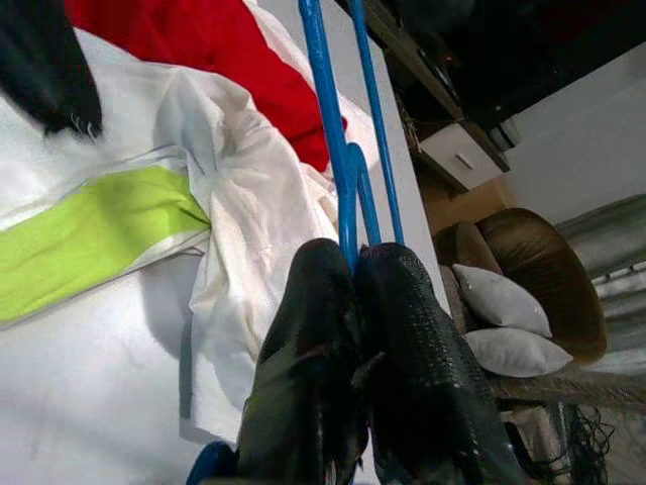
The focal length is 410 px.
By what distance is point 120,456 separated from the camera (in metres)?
0.208

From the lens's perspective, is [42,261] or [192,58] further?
[192,58]

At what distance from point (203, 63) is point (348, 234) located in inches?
10.72

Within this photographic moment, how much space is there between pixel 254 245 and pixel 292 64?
0.289 m

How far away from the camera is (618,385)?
1.021m

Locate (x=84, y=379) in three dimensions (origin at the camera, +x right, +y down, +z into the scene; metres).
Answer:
(-0.123, 0.073, 0.209)

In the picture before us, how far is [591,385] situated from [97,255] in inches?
49.02

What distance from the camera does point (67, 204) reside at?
0.696ft

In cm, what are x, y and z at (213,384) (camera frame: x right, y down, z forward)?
(-6.7, 8.9, 24.7)

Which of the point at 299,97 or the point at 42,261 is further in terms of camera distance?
the point at 299,97

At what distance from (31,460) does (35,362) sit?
43 mm

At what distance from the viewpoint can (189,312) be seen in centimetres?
26.7

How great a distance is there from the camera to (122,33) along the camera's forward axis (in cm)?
26.6

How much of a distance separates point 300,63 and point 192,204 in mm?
283

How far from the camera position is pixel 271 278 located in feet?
0.894

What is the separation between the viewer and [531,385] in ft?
3.701

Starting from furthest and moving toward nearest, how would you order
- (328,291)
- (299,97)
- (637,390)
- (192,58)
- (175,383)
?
(637,390)
(299,97)
(192,58)
(175,383)
(328,291)

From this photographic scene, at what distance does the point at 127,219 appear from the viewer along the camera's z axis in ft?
0.786

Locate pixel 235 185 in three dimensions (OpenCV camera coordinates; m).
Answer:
(-0.059, -0.036, 0.275)

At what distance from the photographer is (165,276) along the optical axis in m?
0.266

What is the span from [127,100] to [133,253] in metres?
0.098

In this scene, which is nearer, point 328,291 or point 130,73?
point 328,291

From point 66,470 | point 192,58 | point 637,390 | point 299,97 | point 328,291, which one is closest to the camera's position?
point 328,291
